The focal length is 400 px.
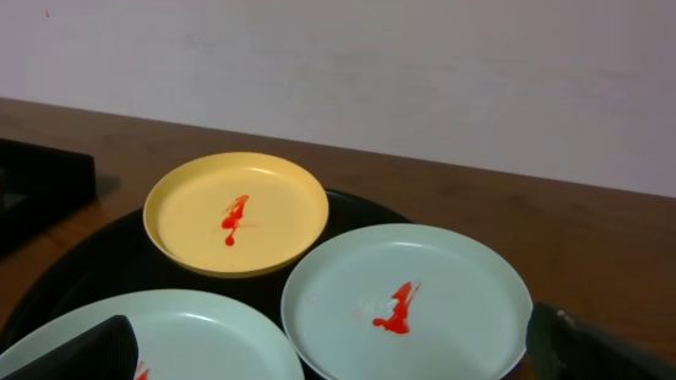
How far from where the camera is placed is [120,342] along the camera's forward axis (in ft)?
0.29

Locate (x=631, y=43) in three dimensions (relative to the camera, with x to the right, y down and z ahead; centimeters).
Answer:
(34.8, -17.4, 48.7)

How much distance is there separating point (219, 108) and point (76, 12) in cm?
28.5

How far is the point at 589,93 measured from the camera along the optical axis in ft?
1.71

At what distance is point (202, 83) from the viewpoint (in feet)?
2.11

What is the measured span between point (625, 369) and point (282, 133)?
612 mm

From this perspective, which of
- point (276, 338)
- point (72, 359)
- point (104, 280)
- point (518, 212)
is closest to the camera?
point (72, 359)

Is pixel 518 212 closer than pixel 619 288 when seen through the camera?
No

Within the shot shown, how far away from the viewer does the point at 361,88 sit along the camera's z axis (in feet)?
1.92

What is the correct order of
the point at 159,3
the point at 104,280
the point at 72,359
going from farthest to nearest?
the point at 159,3
the point at 104,280
the point at 72,359

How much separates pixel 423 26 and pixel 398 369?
1.411 feet

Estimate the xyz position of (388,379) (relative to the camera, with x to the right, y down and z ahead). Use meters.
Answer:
(0.034, 0.128, 0.266)

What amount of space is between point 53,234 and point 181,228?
14.1 cm

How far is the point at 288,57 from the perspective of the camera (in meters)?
0.59

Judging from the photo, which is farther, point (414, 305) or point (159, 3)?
point (159, 3)

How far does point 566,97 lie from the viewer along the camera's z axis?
529mm

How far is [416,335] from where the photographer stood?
298 millimetres

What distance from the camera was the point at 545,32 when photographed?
0.50 m

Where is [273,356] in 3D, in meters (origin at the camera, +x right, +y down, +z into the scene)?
(-0.045, 0.116, 0.272)

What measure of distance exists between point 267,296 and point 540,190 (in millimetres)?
403

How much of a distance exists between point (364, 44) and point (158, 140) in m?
0.35

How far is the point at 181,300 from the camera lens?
30.5 cm

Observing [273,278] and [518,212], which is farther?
[518,212]
